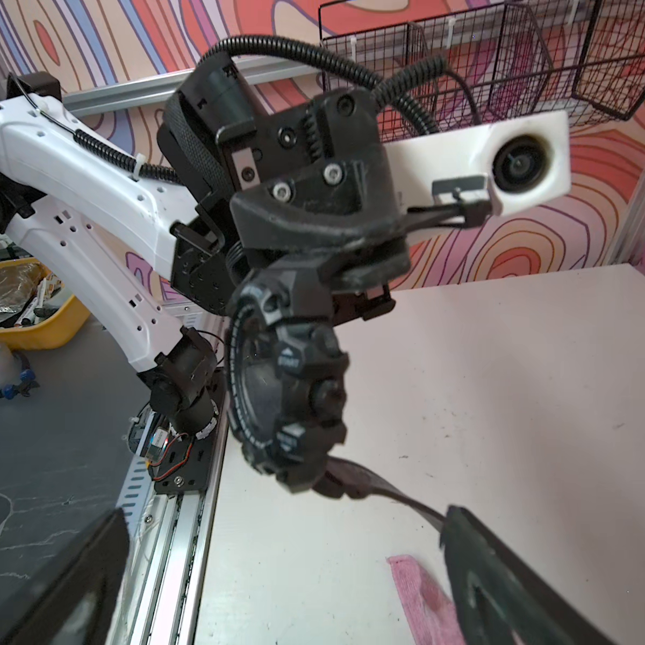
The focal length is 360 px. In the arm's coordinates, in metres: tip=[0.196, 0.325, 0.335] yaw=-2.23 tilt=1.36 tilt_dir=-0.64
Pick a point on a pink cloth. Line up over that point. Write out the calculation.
Pink cloth: pixel (429, 608)
Where the gripper would land: below the picture
Error right in the picture ≈ 0.101 m
Error up in the picture ≈ 0.069 m
Picture right, in the arm's axes = (cos(yaw), sin(yaw)) = (cos(-2.23), sin(-2.23)) = (-0.612, -0.790)
Picture up, in the arm's axes = (-sin(yaw), cos(yaw)) = (0.790, -0.612)
Move = error right * picture right + error up * picture up = 0.101 * (-0.612, -0.790) + 0.069 * (0.790, -0.612) = (-0.007, -0.122) m
Target = tip + move = (0.196, 0.325) + (-0.007, -0.122) = (0.189, 0.203) m
Distance to move = sqrt((-0.007)^2 + (-0.122)^2) = 0.122 m
Lined up to begin with (within 0.02 m)? 0.122 >= 0.02, so no
